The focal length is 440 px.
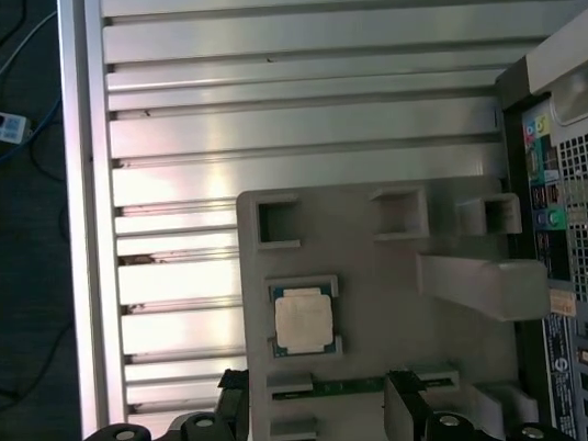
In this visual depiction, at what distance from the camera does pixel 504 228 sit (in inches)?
12.89

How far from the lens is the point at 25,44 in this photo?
3.842 ft

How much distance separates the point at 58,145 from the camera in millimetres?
1162

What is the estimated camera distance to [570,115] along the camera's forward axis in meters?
0.290

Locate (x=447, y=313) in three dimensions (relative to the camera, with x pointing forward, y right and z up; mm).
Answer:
(349, 123, -75)

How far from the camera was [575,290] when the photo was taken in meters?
0.299

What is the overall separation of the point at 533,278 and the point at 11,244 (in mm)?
1286

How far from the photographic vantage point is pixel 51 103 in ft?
3.834

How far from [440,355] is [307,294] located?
120 mm

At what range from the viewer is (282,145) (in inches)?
14.04

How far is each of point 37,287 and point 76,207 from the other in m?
0.969

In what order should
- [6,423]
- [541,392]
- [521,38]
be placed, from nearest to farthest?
[541,392], [521,38], [6,423]

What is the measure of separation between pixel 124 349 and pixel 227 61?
0.818 feet

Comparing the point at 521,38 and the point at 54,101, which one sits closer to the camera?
the point at 521,38

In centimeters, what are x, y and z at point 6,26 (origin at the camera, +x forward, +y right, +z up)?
(117.5, -79.1, 53.2)

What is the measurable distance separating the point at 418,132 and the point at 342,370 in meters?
0.204

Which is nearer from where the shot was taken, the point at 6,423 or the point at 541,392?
the point at 541,392

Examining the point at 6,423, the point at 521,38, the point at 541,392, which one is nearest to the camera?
the point at 541,392

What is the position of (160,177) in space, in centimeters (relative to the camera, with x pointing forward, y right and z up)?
(35.3, -10.9, 3.5)

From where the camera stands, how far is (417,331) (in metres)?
0.348

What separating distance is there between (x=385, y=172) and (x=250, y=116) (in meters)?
0.120

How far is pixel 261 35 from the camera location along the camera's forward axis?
360mm

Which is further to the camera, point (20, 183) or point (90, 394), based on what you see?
point (20, 183)
